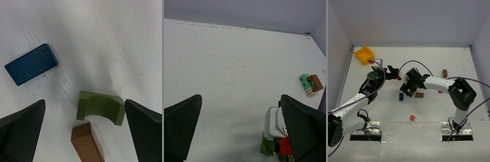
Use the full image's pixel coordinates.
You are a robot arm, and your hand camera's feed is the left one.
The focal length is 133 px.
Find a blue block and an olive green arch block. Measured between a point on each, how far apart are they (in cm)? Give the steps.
Blue block: at (31, 64), depth ≈ 16.0 cm
Olive green arch block: at (101, 108), depth ≈ 17.9 cm
Offset in the image plane ≈ 10.4 cm
Depth offset = 17.9 − 16.0 = 1.9 cm
Straight-line distance = √(offset in the image plane² + depth offset²) = √(10.4² + 1.9²) = 10.6 cm
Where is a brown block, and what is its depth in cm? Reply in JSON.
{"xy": [87, 143], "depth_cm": 17.5}
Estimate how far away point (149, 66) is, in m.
0.178
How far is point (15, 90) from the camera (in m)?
0.183
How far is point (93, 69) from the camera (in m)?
0.178
